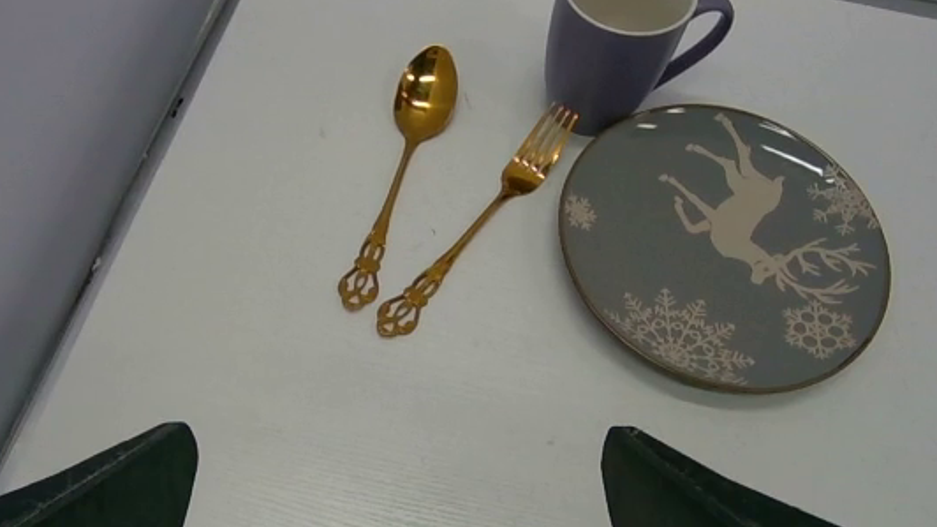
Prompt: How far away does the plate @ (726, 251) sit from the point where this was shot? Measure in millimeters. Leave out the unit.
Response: 447

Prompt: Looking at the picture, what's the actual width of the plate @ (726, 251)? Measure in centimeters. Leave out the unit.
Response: 21.2

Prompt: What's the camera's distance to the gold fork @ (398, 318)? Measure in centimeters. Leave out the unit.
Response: 42.5

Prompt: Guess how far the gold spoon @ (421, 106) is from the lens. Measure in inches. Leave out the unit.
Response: 18.4

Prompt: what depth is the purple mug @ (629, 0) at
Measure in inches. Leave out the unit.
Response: 17.1

